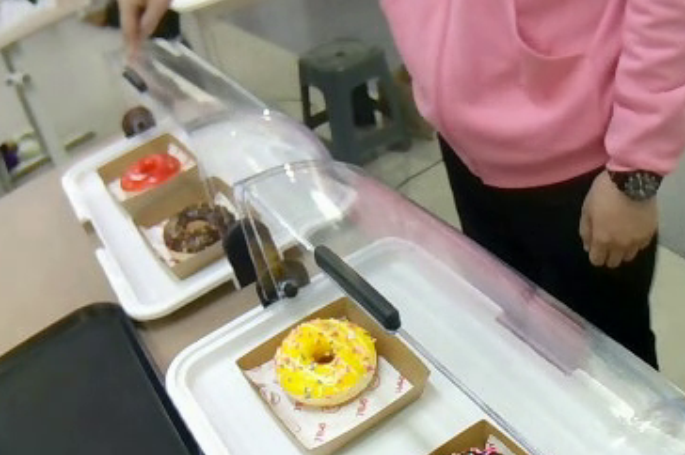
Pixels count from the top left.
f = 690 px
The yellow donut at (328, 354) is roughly 9.1cm across.
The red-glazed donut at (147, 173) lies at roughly 94.5cm from the camera.
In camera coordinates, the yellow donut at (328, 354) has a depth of 63.1cm.
